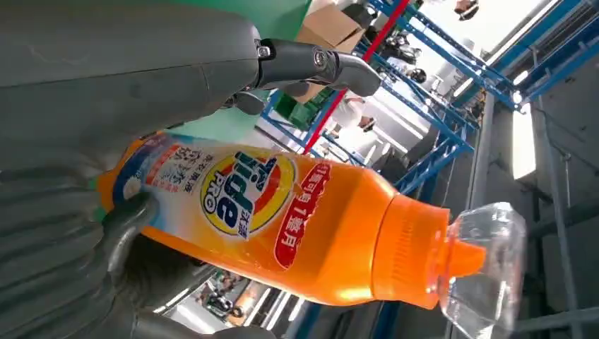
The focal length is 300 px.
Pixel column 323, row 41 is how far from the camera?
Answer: roughly 0.771 m
